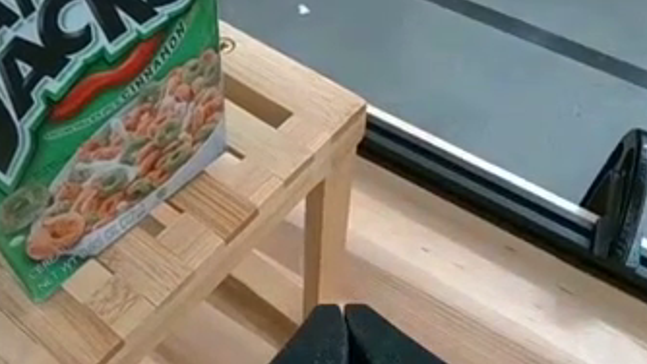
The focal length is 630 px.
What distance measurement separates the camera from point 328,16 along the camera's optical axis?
6.165 ft

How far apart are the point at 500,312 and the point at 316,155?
7.78 inches

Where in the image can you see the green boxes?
[74,66]

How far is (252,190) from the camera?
191 millimetres

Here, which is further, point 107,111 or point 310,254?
point 310,254

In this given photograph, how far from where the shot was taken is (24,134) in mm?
128

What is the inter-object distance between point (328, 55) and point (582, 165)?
2.360ft

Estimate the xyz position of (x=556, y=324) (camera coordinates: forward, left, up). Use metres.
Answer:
(0.352, -0.129, -0.080)

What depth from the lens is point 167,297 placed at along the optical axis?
169 mm

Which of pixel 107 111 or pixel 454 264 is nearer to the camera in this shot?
pixel 107 111

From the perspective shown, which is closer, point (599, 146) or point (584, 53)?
point (599, 146)

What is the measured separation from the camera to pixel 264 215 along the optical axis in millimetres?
195

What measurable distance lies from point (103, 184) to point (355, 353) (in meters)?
0.097

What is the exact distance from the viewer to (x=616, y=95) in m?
1.695

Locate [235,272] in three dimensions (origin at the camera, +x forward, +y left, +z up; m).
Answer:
(0.360, 0.051, -0.052)

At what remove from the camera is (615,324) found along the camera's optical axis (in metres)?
0.353

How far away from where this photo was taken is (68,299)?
0.166m

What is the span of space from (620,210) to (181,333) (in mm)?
256
